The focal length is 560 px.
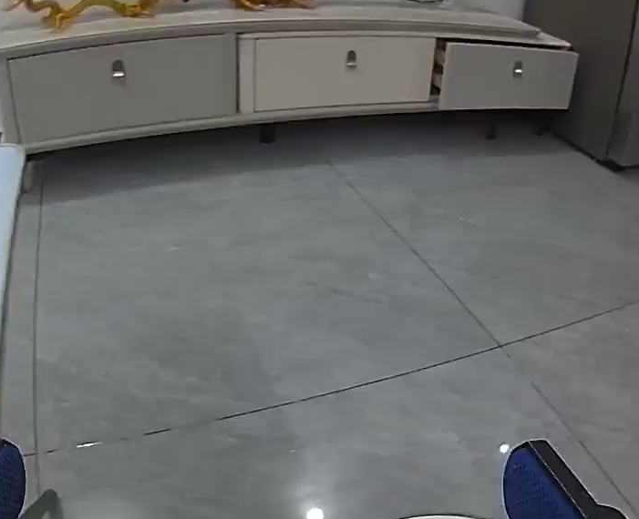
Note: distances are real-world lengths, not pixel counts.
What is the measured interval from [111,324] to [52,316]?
0.139m

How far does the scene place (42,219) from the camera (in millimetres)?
1315

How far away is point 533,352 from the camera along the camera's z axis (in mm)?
889

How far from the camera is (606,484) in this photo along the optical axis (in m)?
0.667

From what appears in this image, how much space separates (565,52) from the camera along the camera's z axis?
1.610 metres

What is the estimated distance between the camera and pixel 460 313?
975mm

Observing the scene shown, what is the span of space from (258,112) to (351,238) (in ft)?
1.674

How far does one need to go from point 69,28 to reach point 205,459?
3.917ft

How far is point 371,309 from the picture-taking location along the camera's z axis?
99.8cm

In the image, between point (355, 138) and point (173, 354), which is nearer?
point (173, 354)

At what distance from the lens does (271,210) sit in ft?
4.211

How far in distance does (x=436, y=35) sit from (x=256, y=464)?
49.71 inches

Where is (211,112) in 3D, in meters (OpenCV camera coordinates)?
(-0.280, -0.390, 1.427)

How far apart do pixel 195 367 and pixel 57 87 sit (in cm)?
82.7

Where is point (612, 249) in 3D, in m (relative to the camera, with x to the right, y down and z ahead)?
(0.649, -0.026, 1.124)

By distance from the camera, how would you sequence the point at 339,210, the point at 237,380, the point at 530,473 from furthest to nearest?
the point at 339,210, the point at 237,380, the point at 530,473

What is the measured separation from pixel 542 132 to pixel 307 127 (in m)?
0.821

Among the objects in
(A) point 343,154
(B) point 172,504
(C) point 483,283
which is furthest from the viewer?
(A) point 343,154

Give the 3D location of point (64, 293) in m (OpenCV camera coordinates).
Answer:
(-0.518, 0.068, 1.061)

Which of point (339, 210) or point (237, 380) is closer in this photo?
point (237, 380)

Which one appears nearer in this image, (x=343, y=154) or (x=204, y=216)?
(x=204, y=216)

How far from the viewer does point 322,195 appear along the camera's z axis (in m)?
1.335

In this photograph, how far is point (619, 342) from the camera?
2.926 feet
